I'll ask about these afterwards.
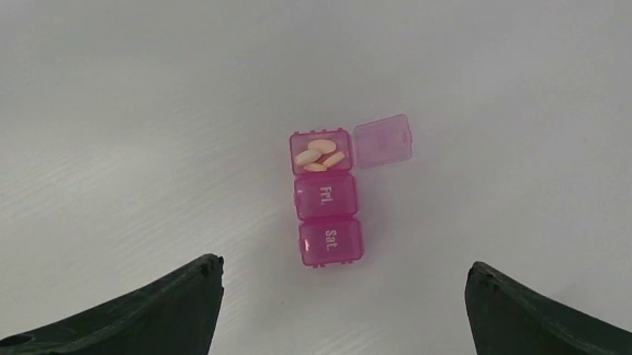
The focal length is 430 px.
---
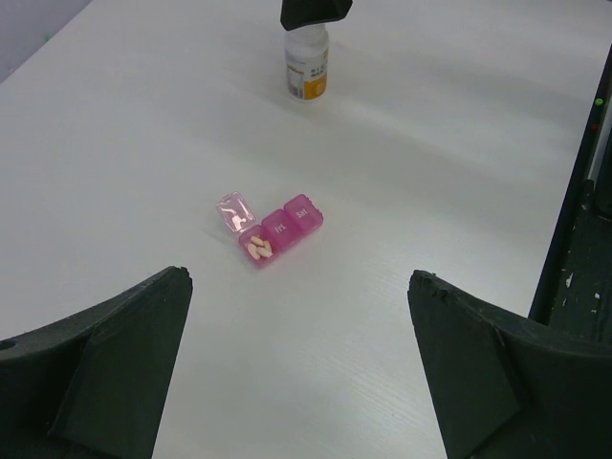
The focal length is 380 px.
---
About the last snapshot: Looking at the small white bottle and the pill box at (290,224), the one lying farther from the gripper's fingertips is the small white bottle.
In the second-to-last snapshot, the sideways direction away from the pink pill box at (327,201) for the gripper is right.
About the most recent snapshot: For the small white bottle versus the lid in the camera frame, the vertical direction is up.
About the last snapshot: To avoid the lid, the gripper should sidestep right.
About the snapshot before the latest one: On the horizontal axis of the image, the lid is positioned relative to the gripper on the right.
